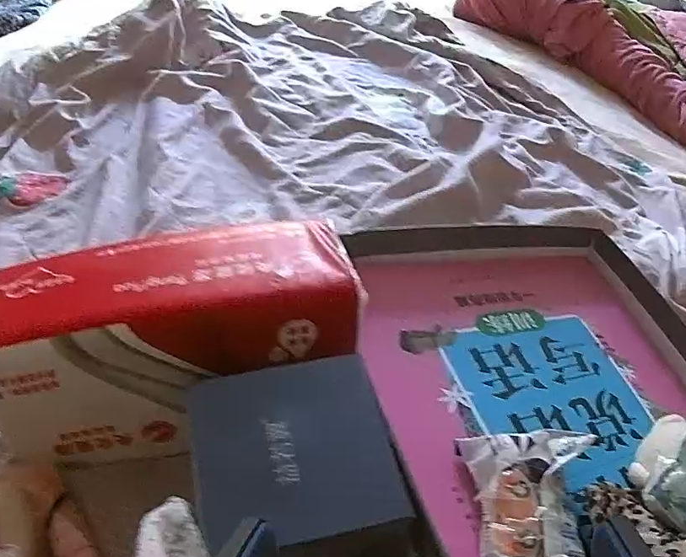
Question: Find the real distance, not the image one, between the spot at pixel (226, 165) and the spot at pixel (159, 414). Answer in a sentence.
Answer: As the crow flies, the spot at pixel (226, 165) to the spot at pixel (159, 414) is 28.8 cm.

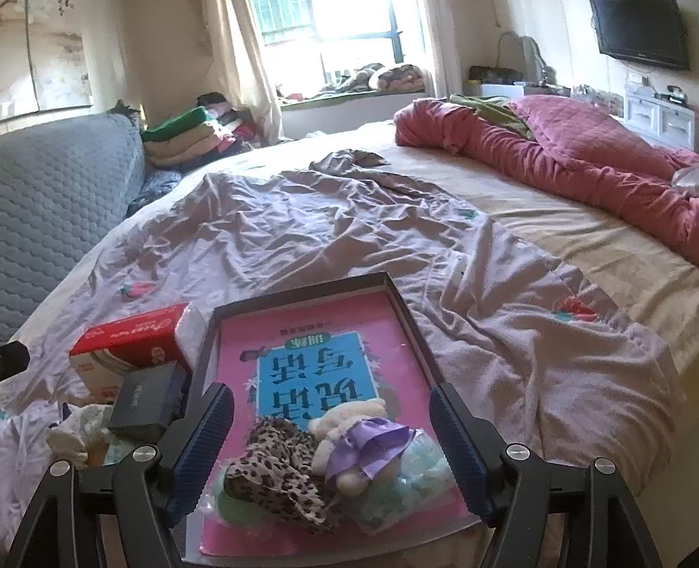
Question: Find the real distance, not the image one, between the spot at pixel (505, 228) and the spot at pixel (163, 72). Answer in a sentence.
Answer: As the crow flies, the spot at pixel (505, 228) to the spot at pixel (163, 72) is 295.5 cm.

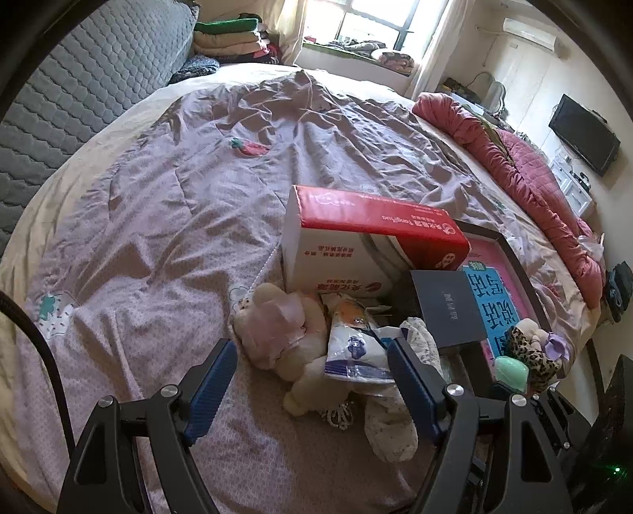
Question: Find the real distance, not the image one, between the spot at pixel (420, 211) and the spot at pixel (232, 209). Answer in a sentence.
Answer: As the crow flies, the spot at pixel (420, 211) to the spot at pixel (232, 209) is 20.5 cm.

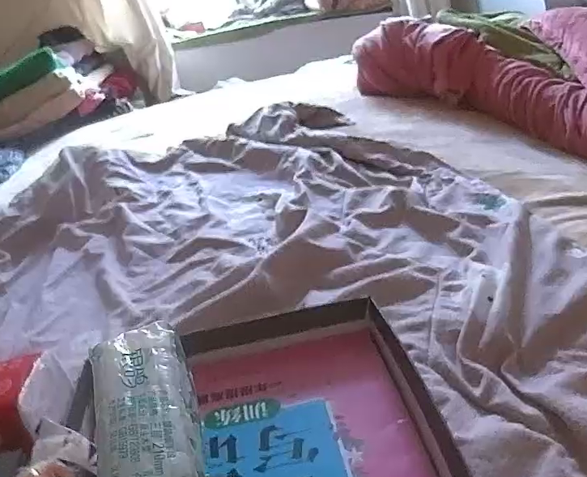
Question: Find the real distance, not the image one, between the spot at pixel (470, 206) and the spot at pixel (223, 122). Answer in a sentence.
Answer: As the crow flies, the spot at pixel (470, 206) to the spot at pixel (223, 122) is 78.4 cm.

